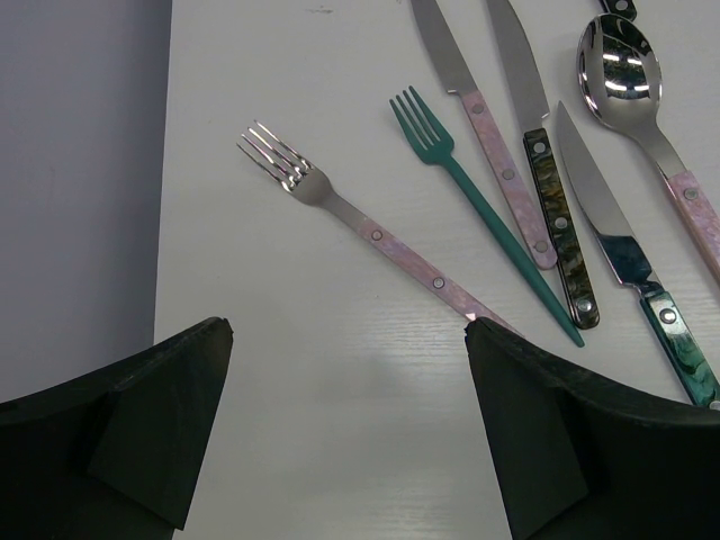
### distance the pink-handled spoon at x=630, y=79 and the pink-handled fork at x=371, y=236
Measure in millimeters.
162 mm

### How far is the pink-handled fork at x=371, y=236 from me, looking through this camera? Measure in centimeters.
26.3 cm

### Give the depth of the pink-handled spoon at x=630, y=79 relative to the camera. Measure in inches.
9.1 in

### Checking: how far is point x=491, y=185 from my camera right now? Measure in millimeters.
257 mm

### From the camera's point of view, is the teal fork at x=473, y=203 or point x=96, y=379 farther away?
The teal fork at x=473, y=203

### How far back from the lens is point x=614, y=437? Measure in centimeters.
6.2 cm

